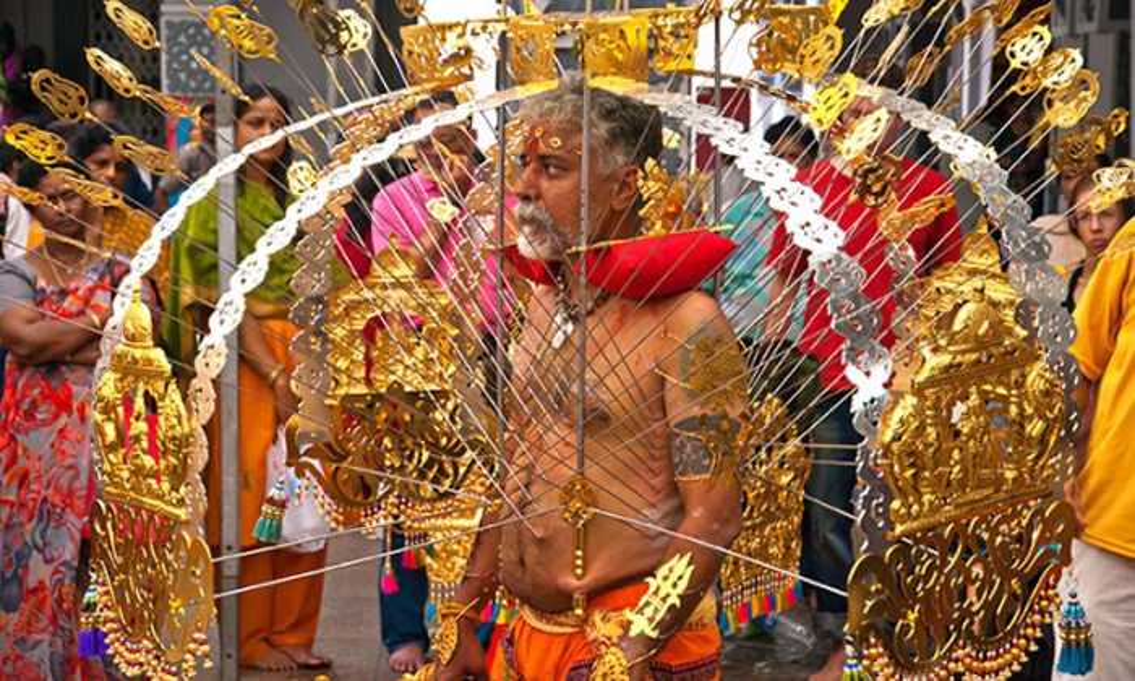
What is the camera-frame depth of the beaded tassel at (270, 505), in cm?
360.7
